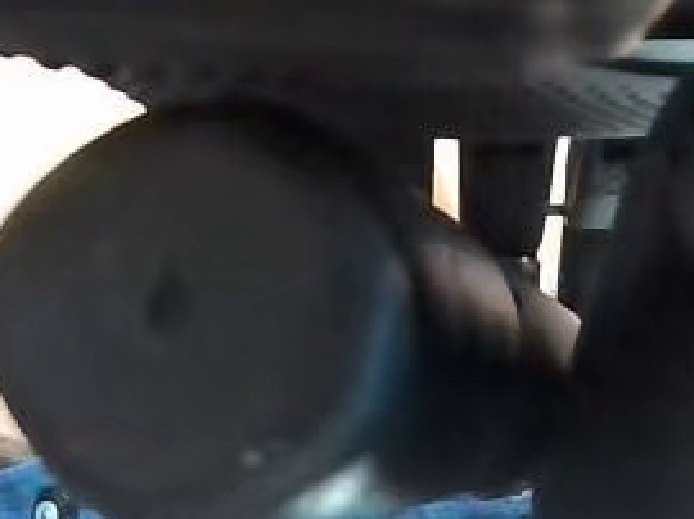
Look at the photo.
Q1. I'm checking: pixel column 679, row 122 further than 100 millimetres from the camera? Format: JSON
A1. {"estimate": false}

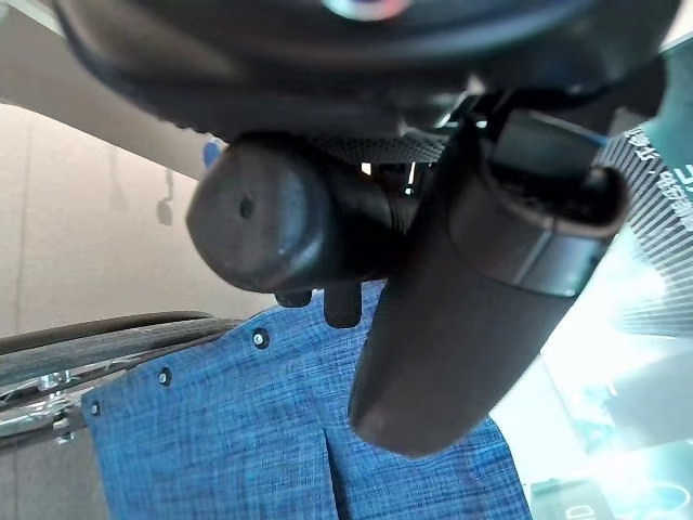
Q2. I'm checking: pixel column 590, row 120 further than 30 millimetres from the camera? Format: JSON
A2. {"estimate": true}

